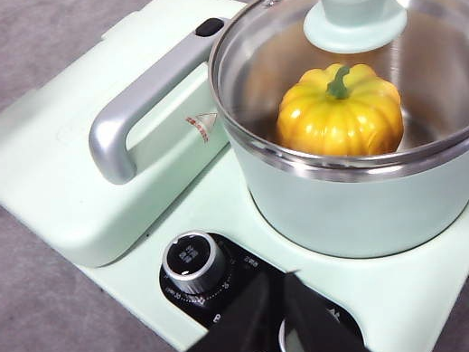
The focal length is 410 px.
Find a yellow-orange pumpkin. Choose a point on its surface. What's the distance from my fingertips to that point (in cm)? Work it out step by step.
Where the fingertips would meet: pixel (277, 287), depth ≈ 12.3 cm
Yellow-orange pumpkin: pixel (340, 111), depth ≈ 23.8 cm
Ahead = object depth - fingertip depth = 23.8 - 12.3 = 11.5 cm
Right of the fingertips ≈ 3.7 cm
Down from the fingertips ≈ -7.5 cm
Straight-line distance = √(ahead² + right² + down²) = √(11.5² + 3.7² + (-7.5)²) = 14.2 cm
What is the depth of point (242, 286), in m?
0.24
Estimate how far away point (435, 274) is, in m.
0.23
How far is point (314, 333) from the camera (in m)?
0.09
